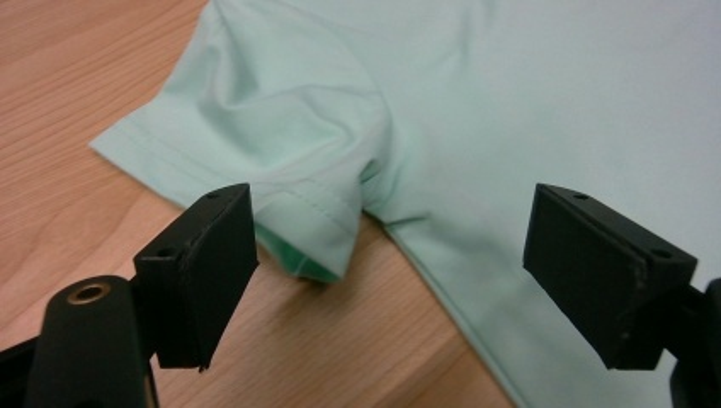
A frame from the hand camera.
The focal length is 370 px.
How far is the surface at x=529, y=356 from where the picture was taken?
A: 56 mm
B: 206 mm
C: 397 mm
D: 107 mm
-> D
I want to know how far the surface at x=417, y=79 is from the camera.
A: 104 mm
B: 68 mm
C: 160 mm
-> C
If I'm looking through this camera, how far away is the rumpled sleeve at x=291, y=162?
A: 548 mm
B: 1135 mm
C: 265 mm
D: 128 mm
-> D
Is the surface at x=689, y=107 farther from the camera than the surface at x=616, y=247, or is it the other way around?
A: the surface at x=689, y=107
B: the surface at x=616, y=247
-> A
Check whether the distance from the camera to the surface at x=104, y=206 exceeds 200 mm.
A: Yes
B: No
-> B
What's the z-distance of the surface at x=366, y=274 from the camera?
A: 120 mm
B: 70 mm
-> A
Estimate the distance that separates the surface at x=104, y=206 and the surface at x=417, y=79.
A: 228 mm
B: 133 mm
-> B
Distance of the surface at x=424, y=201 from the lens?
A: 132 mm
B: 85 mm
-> A
